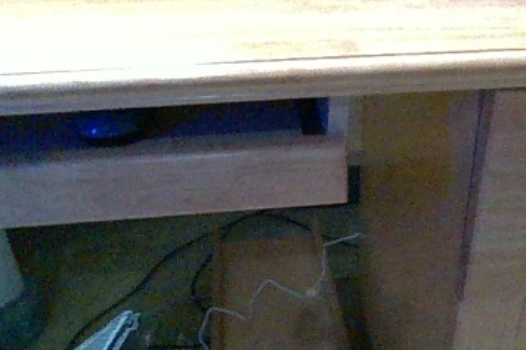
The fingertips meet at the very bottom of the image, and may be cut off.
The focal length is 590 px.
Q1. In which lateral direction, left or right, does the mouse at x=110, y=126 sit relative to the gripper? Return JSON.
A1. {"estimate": "left"}

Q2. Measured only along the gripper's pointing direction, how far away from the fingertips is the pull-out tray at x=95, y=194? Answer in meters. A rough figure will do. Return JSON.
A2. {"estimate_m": 0.26}

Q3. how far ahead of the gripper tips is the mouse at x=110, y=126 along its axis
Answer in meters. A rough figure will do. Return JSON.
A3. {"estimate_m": 0.28}

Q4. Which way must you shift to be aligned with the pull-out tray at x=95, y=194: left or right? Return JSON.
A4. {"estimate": "left"}

